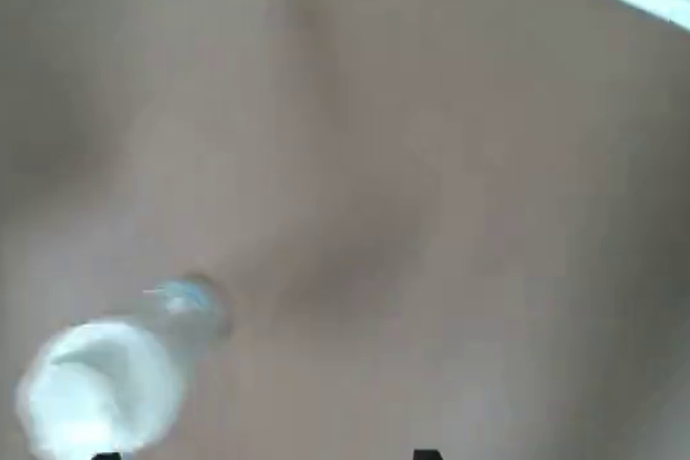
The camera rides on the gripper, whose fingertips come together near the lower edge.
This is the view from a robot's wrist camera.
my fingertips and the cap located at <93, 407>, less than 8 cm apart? no
